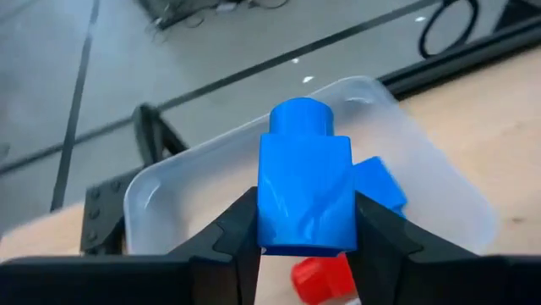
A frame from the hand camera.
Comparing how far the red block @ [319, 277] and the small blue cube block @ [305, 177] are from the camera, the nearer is the small blue cube block.
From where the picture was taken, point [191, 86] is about 168.1cm away.
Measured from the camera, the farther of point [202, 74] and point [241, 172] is point [202, 74].
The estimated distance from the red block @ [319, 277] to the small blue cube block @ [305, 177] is 10.4cm.
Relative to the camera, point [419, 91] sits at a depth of 24.6cm.
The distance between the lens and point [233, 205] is 8.7cm.
